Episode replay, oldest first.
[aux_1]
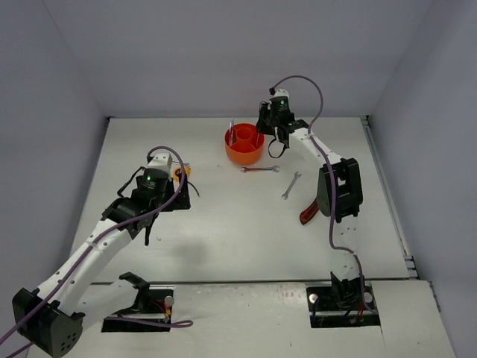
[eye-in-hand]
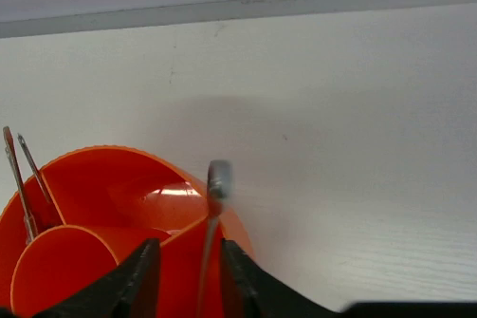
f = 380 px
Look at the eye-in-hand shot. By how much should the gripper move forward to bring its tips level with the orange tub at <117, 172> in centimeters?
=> around 8.0 cm
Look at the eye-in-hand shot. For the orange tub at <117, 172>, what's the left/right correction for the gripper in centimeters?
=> left: 4.5 cm
